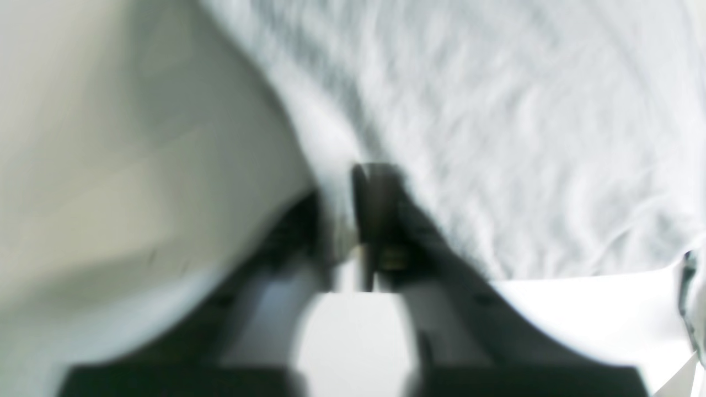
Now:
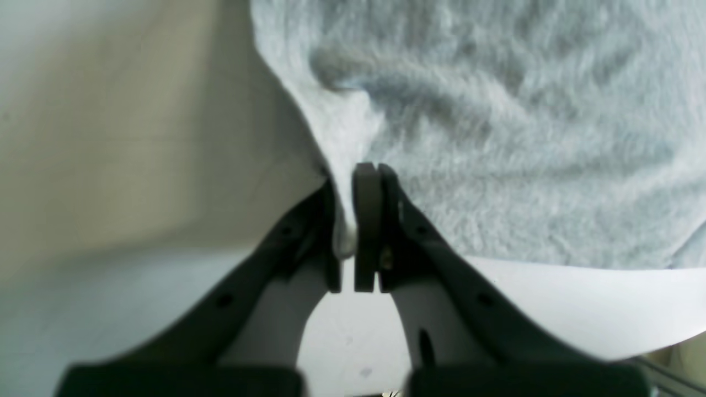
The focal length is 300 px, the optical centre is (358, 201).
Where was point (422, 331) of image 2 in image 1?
on the gripper
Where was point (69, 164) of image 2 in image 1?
out of view
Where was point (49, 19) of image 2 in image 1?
out of view
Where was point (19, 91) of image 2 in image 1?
out of view
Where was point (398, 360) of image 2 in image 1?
out of view
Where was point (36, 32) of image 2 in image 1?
out of view
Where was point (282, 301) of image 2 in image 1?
on the gripper
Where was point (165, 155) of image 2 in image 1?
out of view
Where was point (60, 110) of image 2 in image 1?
out of view
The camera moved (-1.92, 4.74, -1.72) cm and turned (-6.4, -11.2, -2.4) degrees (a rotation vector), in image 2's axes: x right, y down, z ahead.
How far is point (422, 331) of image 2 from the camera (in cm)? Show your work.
Match in image 1: it moves with the camera, so can't triangulate
Depth ≈ 8.0 cm
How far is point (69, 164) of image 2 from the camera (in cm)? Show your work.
Match in image 1: out of view, so can't triangulate
Depth ≈ 9.8 cm
